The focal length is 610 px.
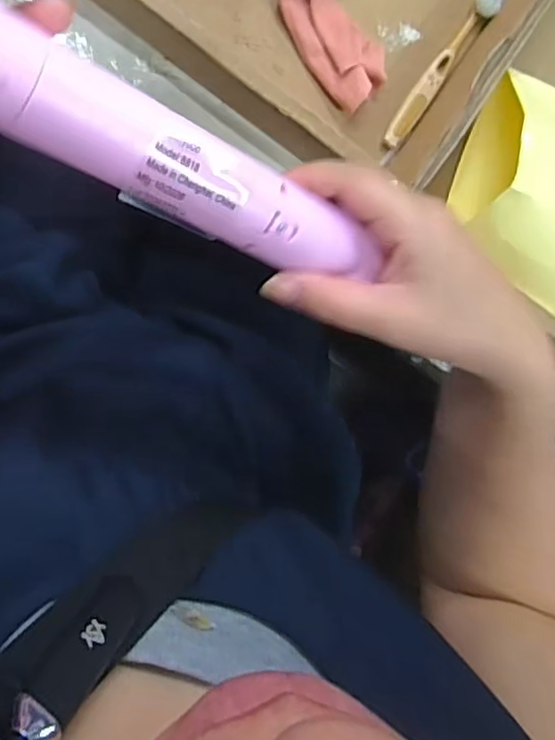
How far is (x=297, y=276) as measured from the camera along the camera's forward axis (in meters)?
0.283

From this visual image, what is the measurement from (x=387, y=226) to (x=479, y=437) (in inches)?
4.83

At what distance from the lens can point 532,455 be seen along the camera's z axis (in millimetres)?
351

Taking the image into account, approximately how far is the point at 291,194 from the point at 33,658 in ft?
0.656

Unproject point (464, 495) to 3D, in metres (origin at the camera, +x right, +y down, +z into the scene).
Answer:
(0.092, 0.058, 0.364)

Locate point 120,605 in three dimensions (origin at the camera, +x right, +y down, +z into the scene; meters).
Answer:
(-0.064, 0.086, 0.249)

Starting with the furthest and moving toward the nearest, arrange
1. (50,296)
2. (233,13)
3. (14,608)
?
(50,296) → (233,13) → (14,608)

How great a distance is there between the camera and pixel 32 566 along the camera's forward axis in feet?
0.786

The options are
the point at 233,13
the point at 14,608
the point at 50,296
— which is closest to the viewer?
the point at 14,608

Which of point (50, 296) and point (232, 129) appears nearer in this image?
point (232, 129)

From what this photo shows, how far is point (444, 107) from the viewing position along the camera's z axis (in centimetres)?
43.2

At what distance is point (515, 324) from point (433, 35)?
24.8 cm

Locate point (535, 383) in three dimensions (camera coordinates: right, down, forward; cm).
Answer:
(11.3, -0.1, 31.1)

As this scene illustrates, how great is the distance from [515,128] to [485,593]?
279 millimetres

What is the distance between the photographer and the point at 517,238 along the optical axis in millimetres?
437

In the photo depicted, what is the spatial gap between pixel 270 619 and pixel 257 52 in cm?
33.2

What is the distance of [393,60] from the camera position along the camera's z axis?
41.7cm

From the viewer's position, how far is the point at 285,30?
15.19 inches

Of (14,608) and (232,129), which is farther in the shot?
(232,129)

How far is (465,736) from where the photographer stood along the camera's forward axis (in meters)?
0.267

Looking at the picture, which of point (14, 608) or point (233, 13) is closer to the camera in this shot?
point (14, 608)

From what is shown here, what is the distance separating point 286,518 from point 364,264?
136mm

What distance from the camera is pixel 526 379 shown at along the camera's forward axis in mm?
307
